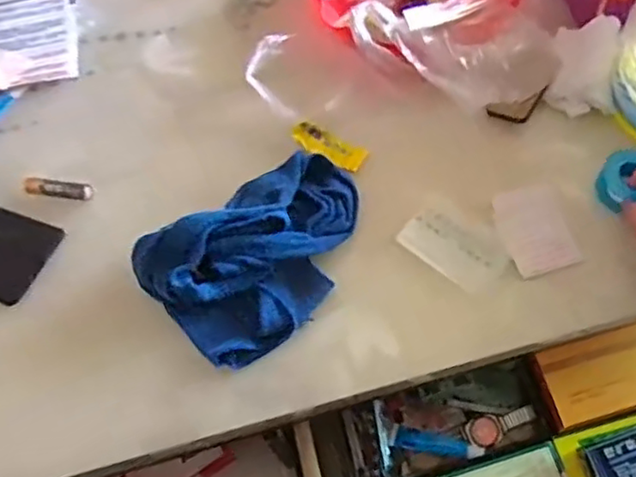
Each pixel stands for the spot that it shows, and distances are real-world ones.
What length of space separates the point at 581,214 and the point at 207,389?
0.32 metres

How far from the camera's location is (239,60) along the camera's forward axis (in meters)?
0.61

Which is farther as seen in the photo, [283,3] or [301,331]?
[283,3]

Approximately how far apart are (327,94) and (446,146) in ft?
0.38

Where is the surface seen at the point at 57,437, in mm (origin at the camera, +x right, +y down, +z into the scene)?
(-167, 133, 447)

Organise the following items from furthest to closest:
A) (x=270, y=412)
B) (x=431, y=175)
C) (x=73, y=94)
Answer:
(x=73, y=94)
(x=431, y=175)
(x=270, y=412)

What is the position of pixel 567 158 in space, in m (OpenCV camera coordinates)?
(0.216, -0.068, 0.521)

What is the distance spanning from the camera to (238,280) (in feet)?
1.54

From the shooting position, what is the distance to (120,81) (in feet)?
2.00

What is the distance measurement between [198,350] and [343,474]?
24.6cm

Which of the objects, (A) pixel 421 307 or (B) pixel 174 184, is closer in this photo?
(A) pixel 421 307

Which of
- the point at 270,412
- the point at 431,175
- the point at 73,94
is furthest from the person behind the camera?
the point at 73,94

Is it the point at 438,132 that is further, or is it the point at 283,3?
the point at 283,3

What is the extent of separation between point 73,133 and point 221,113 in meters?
0.12

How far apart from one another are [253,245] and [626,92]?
1.090 ft

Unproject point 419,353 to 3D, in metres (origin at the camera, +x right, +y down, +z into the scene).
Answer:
(0.076, 0.084, 0.451)

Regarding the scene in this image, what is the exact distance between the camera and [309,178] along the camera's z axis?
1.674ft

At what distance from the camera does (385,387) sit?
44.8cm

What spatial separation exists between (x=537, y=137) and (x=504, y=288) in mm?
151

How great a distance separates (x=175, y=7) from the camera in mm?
653

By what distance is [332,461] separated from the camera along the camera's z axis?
62.7cm

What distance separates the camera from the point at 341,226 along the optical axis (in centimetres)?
49.4

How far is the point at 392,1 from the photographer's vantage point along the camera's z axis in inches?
23.64
